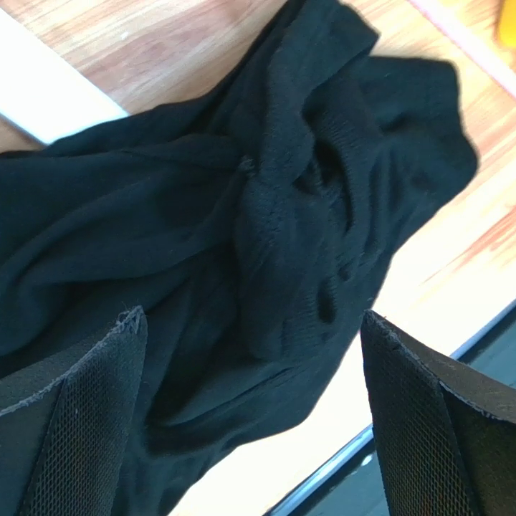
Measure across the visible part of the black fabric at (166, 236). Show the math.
Real size ≈ 17.2 cm
Edge pixels: (43, 150), (341, 357)
Size in the image = √((341 - 43)² + (357 - 150)²) = 363 px
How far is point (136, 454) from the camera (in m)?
0.196
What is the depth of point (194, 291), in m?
0.205
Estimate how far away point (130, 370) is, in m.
0.133
